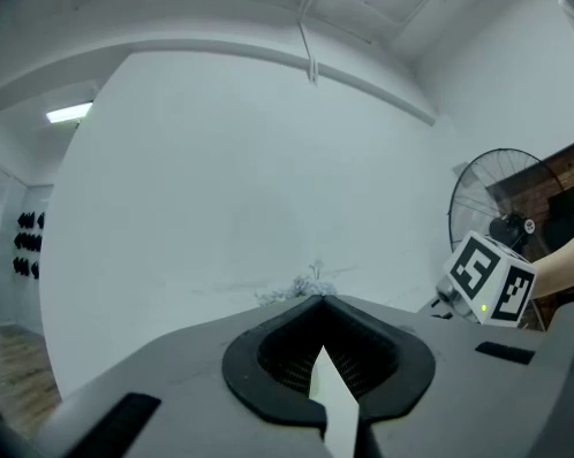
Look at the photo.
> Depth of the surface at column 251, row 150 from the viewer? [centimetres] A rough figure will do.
About 55 cm from the camera.
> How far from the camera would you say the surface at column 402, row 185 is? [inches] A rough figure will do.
28 in.
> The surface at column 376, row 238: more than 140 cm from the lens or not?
no
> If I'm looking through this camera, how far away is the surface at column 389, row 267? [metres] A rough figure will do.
About 0.59 m from the camera.
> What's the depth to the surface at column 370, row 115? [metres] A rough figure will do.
The depth is 0.81 m.
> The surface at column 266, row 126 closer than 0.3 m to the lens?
no
